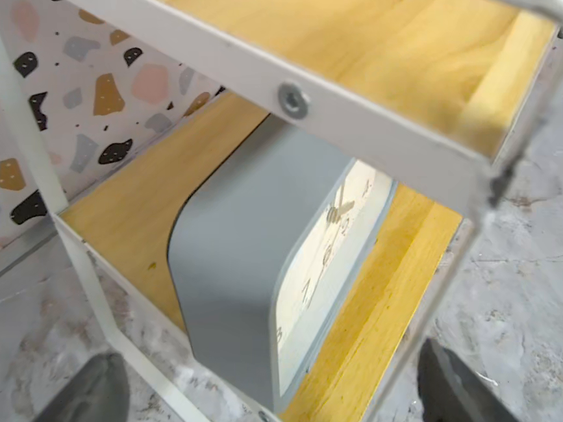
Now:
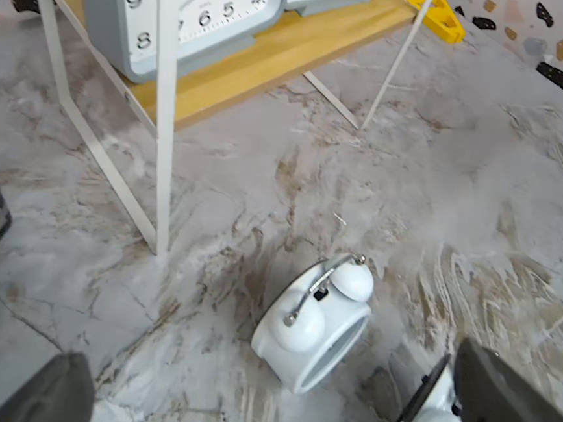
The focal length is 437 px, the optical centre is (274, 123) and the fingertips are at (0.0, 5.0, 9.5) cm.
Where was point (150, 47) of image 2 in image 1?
[291, 349]
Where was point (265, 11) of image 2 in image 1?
[376, 196]
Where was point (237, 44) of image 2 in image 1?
[362, 261]
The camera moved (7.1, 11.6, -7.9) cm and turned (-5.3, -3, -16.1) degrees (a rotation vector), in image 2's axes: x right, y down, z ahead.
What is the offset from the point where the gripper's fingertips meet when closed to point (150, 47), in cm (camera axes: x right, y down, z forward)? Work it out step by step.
Same point in image 1: (291, 349)
Lens distortion: small
Corrected for the turn = (291, 349) rotated by (5.3, 3, 16.1) degrees = (257, 300)
Disparity in y = 300 − 47 = 253 px
Pixels from centre = 300 − 123 = 177 px
Depth = (focal length × move down − pixels from centre × move ahead) / disparity = (437 × 11.6 − 177 × (-7.9)) / 253 = (5069.2 − (-1398.3)) / 253 = 6467.5 / 253 = 25.6 cm
Right of the camera ≈ -7.3 cm
Down from the camera ≈ -4.2 cm
From the fingertips = (right, down, depth) − fingertips = (-7.3, -4.2, 25.6) − (0.0, 5.0, 9.5) = (-7.3, -9.2, 16.1) cm
Would closing now pinch that exact spot? no
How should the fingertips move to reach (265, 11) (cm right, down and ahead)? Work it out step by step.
Same point in image 1: (376, 196)
Lens distortion: small
Corrected for the turn = (376, 196) rotated by (5.3, 3, 16.1) degrees = (380, 185)
Disparity in y = 185 − 11 = 174 px
Pixels from centre = 185 − 123 = 62 px
Depth = (focal length × move down − pixels from centre × move ahead) / disparity = (437 × 11.6 − 62 × (-7.9)) / 174 = (5069.2 − (-489.8)) / 174 = 5559 / 174 = 31.9 cm
Right of the camera ≈ -0.7 cm
Down from the camera ≈ -7.7 cm
From the fingertips = (right, down, depth) − fingertips = (-0.7, -7.7, 31.9) − (0.0, 5.0, 9.5) = (-0.7, -12.7, 22.4) cm
Would closing now pinch that exact spot? no
